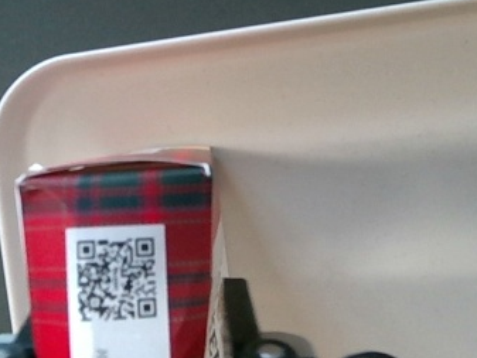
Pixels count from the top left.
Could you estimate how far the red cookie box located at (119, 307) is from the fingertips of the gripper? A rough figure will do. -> Distance from the claw tips to the red cookie box located at (119, 307) is estimated at 6 centimetres.
